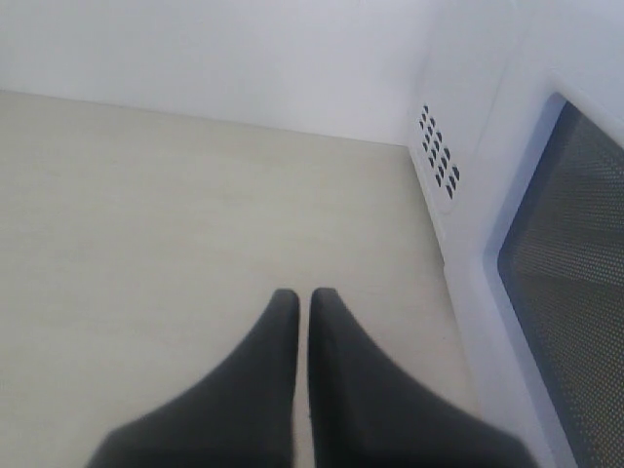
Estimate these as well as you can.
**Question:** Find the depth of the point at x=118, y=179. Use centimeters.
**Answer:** Around 51.3cm

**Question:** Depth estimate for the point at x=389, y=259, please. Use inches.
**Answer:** Around 18.0in

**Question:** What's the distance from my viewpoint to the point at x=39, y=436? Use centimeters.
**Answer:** Around 27.7cm

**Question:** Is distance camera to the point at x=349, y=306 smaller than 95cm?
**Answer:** Yes

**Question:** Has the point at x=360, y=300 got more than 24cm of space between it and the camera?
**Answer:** Yes

